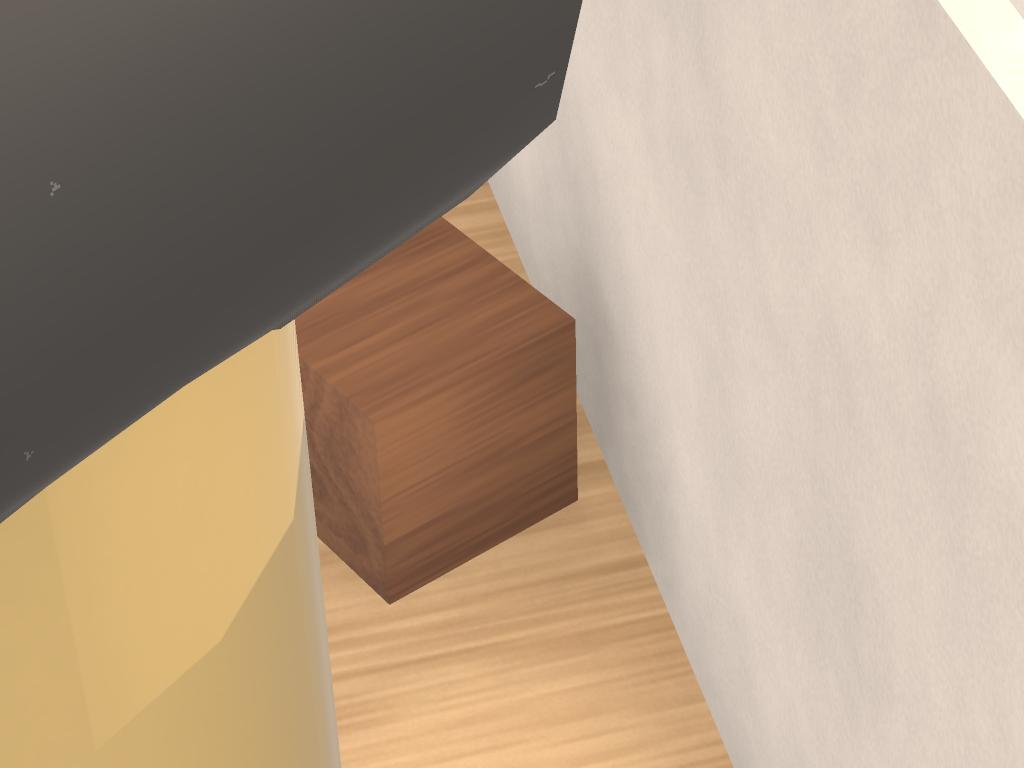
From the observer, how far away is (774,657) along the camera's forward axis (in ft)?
1.20

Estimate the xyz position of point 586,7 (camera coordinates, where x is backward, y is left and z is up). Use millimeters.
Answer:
(-409, -12, 60)

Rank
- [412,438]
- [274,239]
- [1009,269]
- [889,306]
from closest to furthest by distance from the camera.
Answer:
[274,239] → [1009,269] → [889,306] → [412,438]

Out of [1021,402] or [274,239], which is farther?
[1021,402]

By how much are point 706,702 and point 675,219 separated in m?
0.08

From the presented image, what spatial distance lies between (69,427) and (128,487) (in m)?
0.02

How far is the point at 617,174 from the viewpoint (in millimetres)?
408

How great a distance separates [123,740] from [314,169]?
62mm

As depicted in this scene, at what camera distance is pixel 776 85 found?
0.32 meters

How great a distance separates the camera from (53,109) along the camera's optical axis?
0.595ft

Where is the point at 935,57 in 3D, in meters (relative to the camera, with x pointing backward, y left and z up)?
(-0.259, -0.043, 0.033)

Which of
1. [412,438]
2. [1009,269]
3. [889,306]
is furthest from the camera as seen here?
[412,438]

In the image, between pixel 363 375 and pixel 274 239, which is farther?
pixel 363 375

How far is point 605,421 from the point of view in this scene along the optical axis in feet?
1.48

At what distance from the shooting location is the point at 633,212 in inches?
15.82

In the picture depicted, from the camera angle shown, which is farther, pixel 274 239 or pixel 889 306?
pixel 889 306

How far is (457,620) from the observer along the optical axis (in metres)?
0.43

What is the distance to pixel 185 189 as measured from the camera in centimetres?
19.2

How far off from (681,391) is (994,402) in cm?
13.4

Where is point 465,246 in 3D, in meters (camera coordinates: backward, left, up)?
(-0.440, 0.008, 0.024)

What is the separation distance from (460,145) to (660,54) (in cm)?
15.1

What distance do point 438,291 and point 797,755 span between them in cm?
11.0

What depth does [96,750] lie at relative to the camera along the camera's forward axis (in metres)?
0.23
